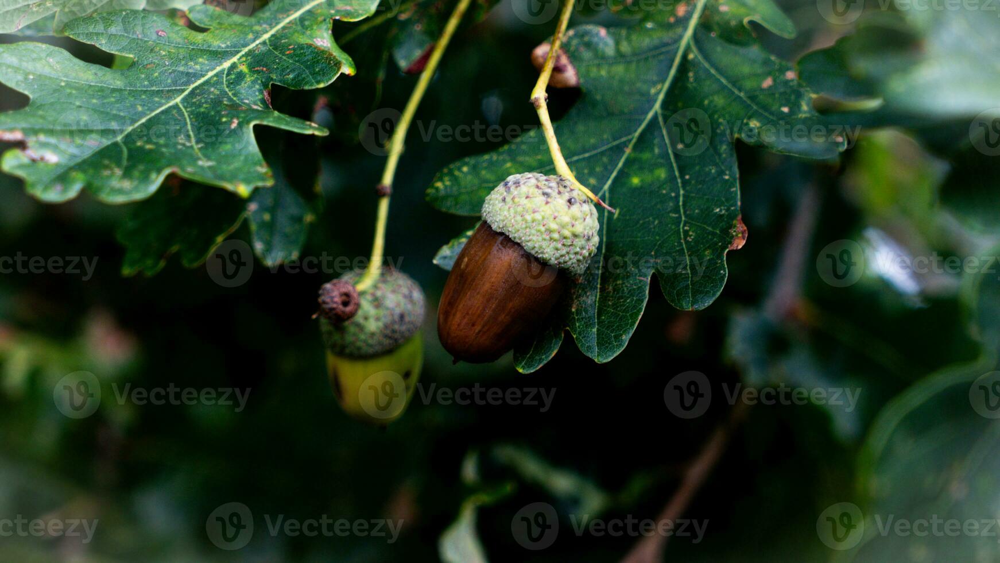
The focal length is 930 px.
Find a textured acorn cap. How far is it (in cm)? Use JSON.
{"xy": [545, 219], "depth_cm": 13.7}
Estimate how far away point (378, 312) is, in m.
0.160
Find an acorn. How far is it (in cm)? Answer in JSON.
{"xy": [516, 265], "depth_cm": 13.8}
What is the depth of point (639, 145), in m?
0.156
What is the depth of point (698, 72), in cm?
16.1
